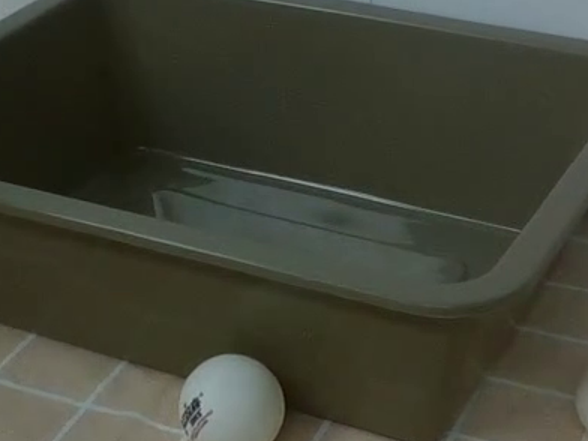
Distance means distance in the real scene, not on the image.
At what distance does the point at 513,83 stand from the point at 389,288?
8.07 inches

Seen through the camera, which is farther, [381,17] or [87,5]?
[87,5]

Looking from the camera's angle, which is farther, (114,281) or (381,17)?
(381,17)

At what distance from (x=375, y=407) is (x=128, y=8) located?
0.949 ft

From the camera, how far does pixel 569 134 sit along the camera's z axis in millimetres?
627

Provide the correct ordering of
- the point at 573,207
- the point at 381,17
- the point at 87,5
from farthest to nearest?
the point at 87,5, the point at 381,17, the point at 573,207

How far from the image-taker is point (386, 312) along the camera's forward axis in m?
0.47

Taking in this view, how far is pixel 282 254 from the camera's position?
479mm

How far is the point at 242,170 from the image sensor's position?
713 mm

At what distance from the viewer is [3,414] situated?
54.8 centimetres

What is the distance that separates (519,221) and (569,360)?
0.323 feet

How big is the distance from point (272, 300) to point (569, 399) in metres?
0.14

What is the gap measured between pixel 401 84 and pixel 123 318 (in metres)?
0.19

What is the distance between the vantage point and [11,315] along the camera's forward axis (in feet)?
1.94

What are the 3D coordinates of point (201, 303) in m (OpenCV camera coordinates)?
(-0.035, 0.032, 0.518)

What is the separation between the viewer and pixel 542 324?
0.60m

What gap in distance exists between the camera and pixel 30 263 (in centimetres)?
55.3

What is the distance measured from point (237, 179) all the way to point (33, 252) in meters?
0.18

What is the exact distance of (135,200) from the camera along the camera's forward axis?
69.0 centimetres

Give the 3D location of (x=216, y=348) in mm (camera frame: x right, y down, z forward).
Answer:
(-31, 51, 537)

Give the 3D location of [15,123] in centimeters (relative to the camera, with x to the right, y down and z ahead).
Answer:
(-13.5, -4.7, 66.2)

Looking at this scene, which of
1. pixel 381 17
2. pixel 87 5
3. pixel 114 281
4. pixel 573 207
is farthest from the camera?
pixel 87 5
